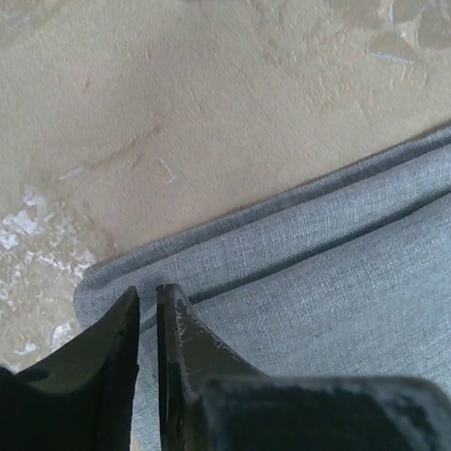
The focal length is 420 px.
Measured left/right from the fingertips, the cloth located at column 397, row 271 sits 4.0 inches right.
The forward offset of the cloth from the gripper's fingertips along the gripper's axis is 0.8 inches.
